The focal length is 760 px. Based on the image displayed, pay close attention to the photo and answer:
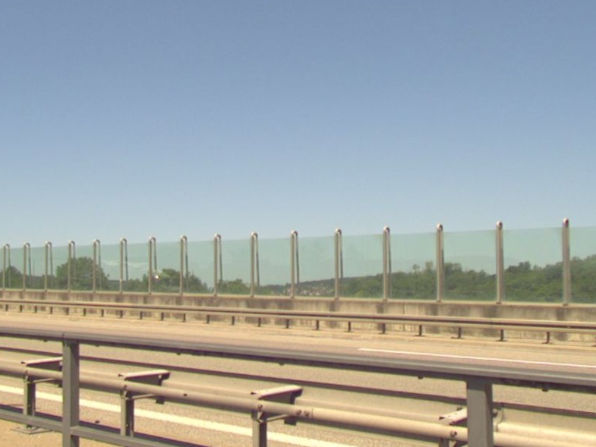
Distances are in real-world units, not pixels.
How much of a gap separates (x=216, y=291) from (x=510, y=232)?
12375 millimetres

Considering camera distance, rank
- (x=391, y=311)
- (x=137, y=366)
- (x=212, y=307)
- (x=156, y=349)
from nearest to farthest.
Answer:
(x=137, y=366)
(x=156, y=349)
(x=391, y=311)
(x=212, y=307)

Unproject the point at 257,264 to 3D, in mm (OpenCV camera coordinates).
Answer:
(-1662, 1607, 30246)

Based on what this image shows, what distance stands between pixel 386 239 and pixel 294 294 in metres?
4.42

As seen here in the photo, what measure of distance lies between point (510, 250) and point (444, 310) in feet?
9.12

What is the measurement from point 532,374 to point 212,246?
18.9 metres

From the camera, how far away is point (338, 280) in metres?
27.7

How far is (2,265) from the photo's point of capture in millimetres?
40632

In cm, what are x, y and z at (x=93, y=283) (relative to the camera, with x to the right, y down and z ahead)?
(-990, 279, 3571)

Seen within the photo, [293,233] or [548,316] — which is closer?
[548,316]

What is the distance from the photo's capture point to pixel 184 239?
3259 centimetres

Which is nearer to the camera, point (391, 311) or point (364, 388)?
point (364, 388)

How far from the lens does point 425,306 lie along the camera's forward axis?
2540cm

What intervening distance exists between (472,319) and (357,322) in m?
3.99

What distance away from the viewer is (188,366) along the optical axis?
14412 millimetres

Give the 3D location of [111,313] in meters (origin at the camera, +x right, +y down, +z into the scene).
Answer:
(-8.74, 4.11, 34.74)

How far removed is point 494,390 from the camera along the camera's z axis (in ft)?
38.2

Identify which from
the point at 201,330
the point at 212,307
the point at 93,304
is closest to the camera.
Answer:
the point at 201,330

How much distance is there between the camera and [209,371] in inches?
523

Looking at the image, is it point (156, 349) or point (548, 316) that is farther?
point (548, 316)

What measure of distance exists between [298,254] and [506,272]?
804 cm

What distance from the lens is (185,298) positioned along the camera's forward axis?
3218 cm

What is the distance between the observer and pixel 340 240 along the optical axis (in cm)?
2800
